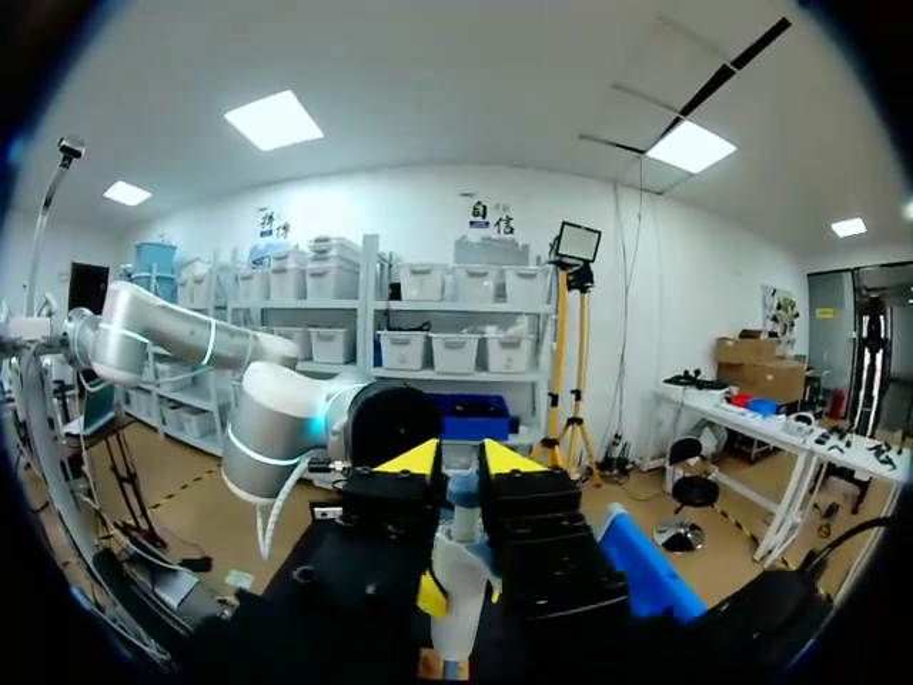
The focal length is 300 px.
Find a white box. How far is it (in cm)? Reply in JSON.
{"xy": [454, 350], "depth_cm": 173.5}
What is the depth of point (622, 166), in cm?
202.3
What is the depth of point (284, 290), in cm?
181.9
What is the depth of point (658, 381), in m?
2.381
